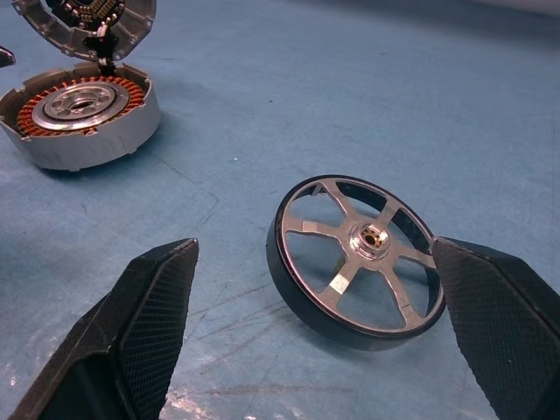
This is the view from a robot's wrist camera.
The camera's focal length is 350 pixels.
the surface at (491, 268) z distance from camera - 74 mm.
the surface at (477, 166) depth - 240 mm.
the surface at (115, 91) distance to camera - 237 mm.
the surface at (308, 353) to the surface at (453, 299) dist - 82 mm.
